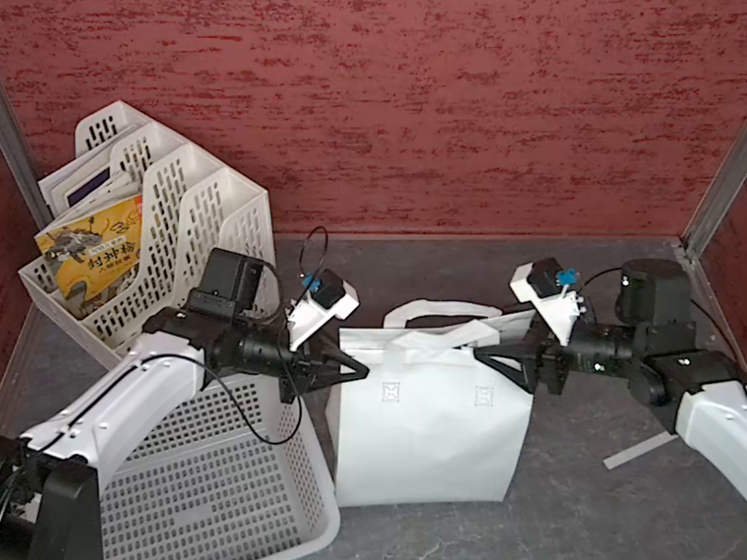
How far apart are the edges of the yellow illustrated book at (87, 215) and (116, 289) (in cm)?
13.5
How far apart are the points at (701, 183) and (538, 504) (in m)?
0.656
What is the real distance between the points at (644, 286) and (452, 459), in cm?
31.6
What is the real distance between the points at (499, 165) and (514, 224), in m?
0.153
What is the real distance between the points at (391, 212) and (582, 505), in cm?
59.4
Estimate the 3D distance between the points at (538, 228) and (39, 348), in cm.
90.7
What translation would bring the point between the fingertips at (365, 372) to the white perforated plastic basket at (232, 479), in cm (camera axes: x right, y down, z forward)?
-18.1, 16.3, 13.3
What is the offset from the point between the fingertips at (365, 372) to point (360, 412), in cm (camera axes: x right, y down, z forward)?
-0.6, 5.0, 1.1
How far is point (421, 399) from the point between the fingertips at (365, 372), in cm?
7.6
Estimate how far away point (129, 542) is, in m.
0.875
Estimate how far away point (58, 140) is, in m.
1.100
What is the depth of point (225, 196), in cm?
96.7
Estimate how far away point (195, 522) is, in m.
0.889
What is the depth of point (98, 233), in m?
0.966
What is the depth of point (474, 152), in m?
1.126
